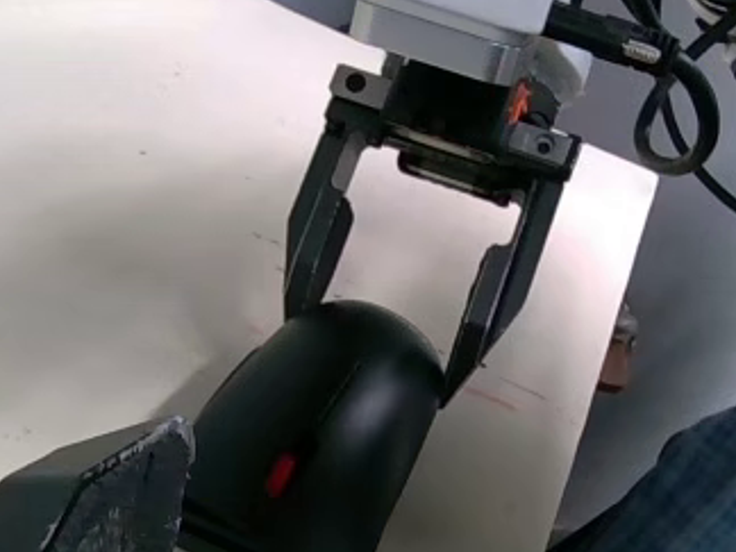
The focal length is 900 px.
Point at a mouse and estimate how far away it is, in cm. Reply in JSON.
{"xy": [310, 437], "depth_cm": 23.6}
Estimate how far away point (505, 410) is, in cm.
33.7
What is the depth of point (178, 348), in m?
0.291
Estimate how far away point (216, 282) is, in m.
0.334
